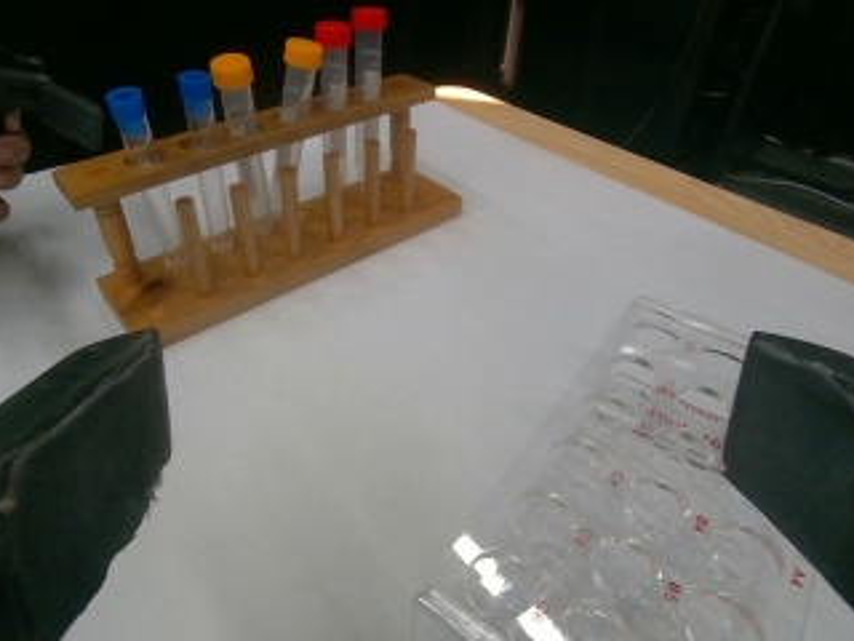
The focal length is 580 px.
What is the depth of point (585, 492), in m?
0.170
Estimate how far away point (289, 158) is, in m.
0.357
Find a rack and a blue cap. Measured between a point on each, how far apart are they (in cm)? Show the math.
Rack: at (342, 225), depth ≈ 36.9 cm
Blue cap: at (126, 97), depth ≈ 28.1 cm
Difference across the image ≈ 11.0 cm
Depth difference = 36.9 - 28.1 = 8.8 cm
Straight-line distance = √(difference across the image² + depth difference²) = √(11.0² + 8.8²) = 14.1 cm
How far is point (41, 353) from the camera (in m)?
0.317
